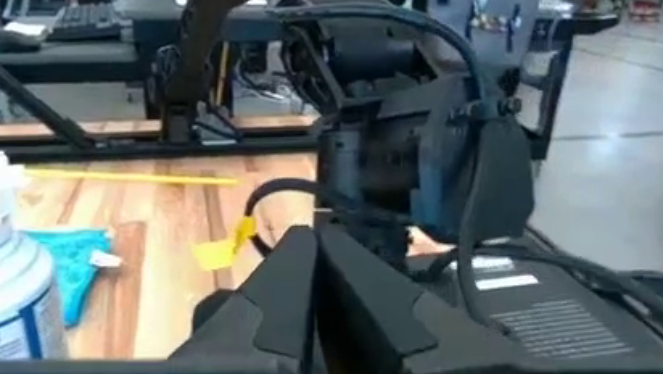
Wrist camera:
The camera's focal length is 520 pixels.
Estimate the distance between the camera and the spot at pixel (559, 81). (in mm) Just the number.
2605
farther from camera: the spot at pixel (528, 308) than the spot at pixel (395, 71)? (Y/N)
Y
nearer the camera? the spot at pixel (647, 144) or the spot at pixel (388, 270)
spot at pixel (388, 270)
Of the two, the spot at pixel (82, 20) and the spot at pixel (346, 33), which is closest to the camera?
spot at pixel (346, 33)
